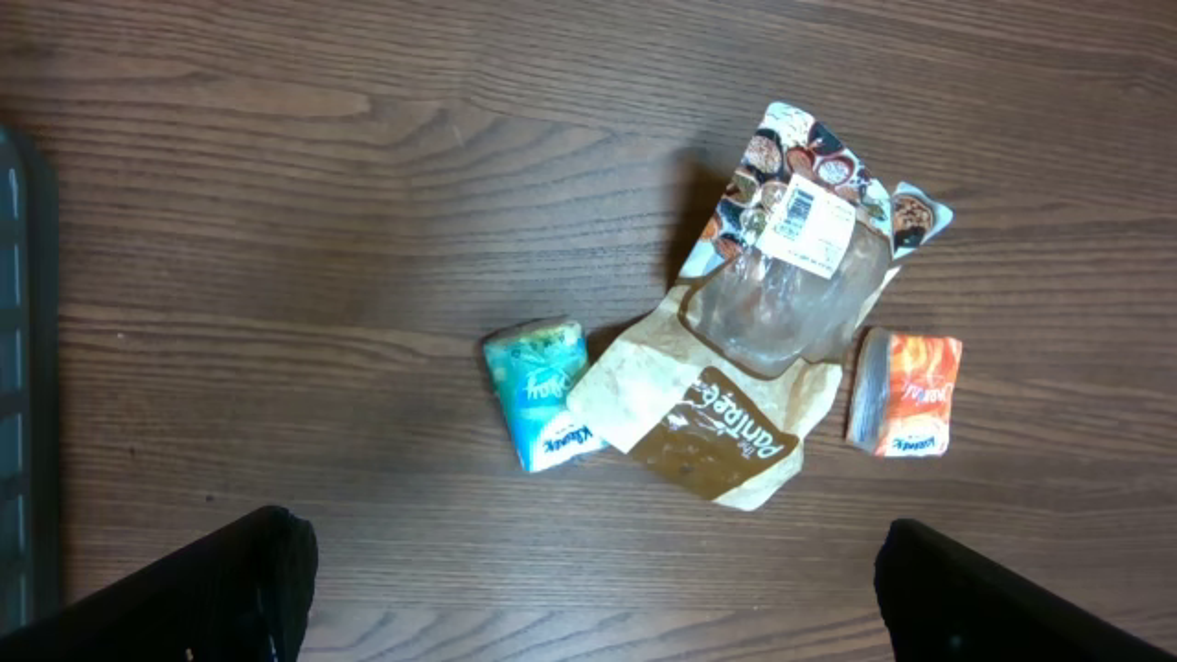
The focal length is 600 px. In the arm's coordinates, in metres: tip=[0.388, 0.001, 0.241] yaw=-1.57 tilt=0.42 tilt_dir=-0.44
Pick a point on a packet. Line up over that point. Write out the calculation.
Packet: pixel (537, 355)
Going straight down, the gripper lands at: (510, 367)
Gap right in the image ≈ 0.014 m
Gap up in the image ≈ 0.006 m
Image right, in the arm's axes = (cos(yaw), sin(yaw)) = (cos(-1.57), sin(-1.57)) = (0.001, -1.000)
Image up, in the arm's axes = (-sin(yaw), cos(yaw)) = (1.000, 0.001)
Move = gap right * image right + gap up * image up = 0.014 * (0.001, -1.000) + 0.006 * (1.000, 0.001) = (0.006, -0.014) m
Target = tip + move = (0.388, 0.001) + (0.006, -0.014) = (0.394, -0.013) m
Length of the move = sqrt(0.006^2 + (-0.014)^2) = 0.015 m
Lined up to begin with (within 0.02 m)? 0.015 < 0.02, so yes
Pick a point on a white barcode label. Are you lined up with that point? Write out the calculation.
White barcode label: pixel (811, 219)
Going straight down, the gripper lands at: (510, 367)
Gap right in the image ≈ 0.144 m
Gap up in the image ≈ 0.076 m
Image right, in the arm's axes = (cos(yaw), sin(yaw)) = (cos(-1.57), sin(-1.57)) = (0.001, -1.000)
Image up, in the arm's axes = (-sin(yaw), cos(yaw)) = (1.000, 0.001)
Move = gap right * image right + gap up * image up = 0.144 * (0.001, -1.000) + 0.076 * (1.000, 0.001) = (0.076, -0.144) m
Target = tip + move = (0.388, 0.001) + (0.076, -0.144) = (0.464, -0.143) m
Length of the move = sqrt(0.076^2 + (-0.144)^2) = 0.163 m
Lined up (within 0.02 m)? 0.163 >= 0.02, so no
